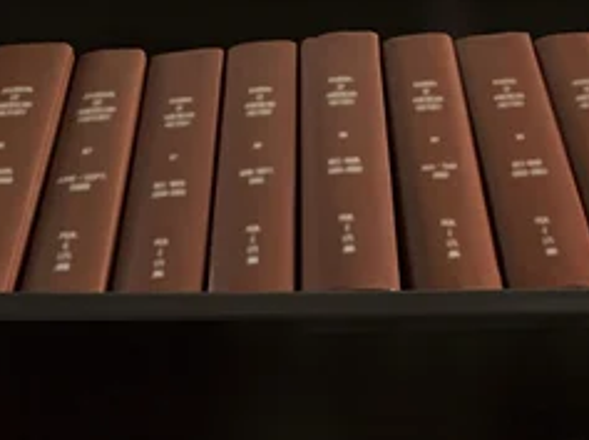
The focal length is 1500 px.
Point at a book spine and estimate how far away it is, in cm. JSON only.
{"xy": [436, 170], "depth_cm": 109.1}
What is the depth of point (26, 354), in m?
0.98
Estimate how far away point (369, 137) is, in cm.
112.4
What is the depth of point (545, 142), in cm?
111.3
